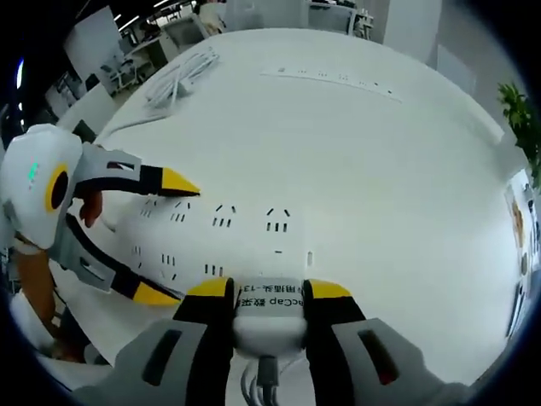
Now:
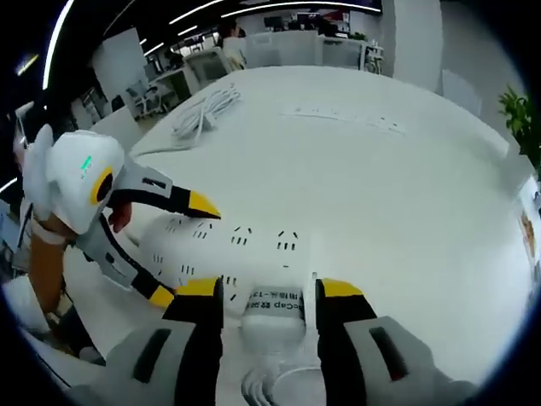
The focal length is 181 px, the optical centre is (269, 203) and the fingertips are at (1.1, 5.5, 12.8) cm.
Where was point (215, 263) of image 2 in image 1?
[197, 251]
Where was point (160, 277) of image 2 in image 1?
[141, 270]
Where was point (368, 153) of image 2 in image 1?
[361, 119]
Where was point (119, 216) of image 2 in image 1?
[90, 207]
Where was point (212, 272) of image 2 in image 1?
[195, 262]
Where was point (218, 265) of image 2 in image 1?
[200, 253]
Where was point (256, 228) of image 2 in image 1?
[240, 206]
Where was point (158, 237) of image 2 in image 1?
[134, 223]
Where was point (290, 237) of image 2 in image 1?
[281, 216]
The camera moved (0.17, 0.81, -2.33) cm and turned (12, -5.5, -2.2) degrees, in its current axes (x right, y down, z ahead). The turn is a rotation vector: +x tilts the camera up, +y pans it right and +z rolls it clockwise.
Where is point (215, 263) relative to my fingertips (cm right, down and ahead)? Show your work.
Same point in image 1: (197, 251)
Lens distortion: too large to triangulate
Depth by eye ≈ 16.3 cm
Right of the camera ≈ -5.2 cm
Down from the camera ≈ 5.9 cm
From the fingertips = (right, down, depth) - fingertips = (-5.2, 5.9, 16.3) - (1.1, 5.5, 12.8) = (-6.3, 0.4, 3.5) cm
Would the fingertips close on that exact spot? no
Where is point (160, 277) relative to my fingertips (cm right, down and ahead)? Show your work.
Same point in image 1: (141, 270)
Lens distortion: too large to triangulate
Depth by eye ≈ 16.2 cm
Right of the camera ≈ -12.1 cm
Down from the camera ≈ 8.3 cm
From the fingertips = (right, down, depth) - fingertips = (-12.1, 8.3, 16.2) - (1.1, 5.5, 12.8) = (-13.2, 2.8, 3.4) cm
Would the fingertips close on that exact spot? no
